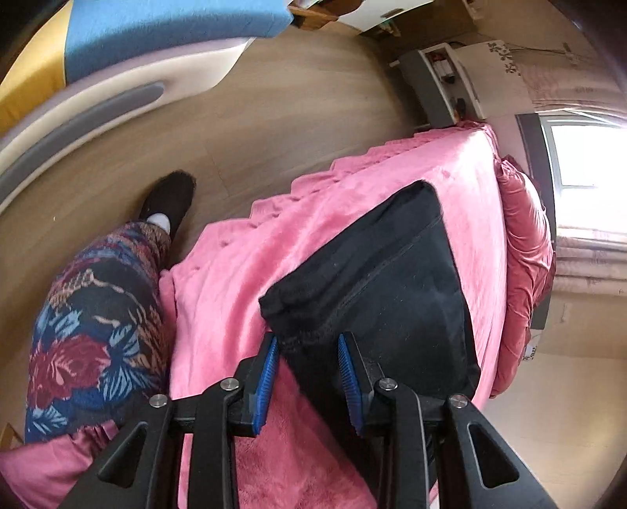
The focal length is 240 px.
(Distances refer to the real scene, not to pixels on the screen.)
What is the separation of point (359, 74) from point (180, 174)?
1.005m

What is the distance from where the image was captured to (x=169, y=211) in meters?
0.434

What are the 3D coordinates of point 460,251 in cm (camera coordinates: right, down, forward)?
(24.6, -3.4, 32.9)

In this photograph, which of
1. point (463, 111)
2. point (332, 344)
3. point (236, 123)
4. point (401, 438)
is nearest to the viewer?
point (401, 438)

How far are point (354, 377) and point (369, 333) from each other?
6.4cm

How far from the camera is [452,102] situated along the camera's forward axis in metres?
1.040

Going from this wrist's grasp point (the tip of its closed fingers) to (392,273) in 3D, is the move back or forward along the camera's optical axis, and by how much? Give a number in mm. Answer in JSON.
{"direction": "forward", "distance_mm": 30}

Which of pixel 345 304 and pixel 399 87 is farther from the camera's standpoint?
pixel 399 87

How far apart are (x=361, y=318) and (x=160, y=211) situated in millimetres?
459

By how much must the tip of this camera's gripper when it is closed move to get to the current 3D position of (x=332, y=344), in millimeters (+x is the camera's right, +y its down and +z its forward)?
(15, 5, 0)

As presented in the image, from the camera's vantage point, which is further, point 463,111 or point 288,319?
point 463,111

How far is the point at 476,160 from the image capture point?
48.4 cm

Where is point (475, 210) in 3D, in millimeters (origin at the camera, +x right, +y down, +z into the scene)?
(354, -132, 405)

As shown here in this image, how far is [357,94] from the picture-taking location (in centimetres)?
85.8

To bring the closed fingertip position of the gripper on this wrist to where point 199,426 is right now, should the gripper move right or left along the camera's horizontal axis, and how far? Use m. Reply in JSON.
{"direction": "left", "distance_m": 0.031}

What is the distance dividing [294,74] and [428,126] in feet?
3.202

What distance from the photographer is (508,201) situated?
2.422 ft

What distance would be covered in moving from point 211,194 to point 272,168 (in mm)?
200

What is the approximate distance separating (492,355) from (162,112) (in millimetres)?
1516

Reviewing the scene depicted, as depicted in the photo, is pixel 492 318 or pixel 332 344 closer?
pixel 332 344

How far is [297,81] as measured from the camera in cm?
66.2

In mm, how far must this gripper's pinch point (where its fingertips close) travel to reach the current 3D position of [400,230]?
107

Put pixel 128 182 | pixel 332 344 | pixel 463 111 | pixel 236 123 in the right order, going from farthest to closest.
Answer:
pixel 463 111 → pixel 236 123 → pixel 128 182 → pixel 332 344

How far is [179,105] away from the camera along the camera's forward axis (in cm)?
44.8

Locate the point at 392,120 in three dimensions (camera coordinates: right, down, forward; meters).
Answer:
(0.454, -0.808, 1.027)

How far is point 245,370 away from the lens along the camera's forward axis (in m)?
0.089

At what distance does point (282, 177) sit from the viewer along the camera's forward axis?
66.5 centimetres
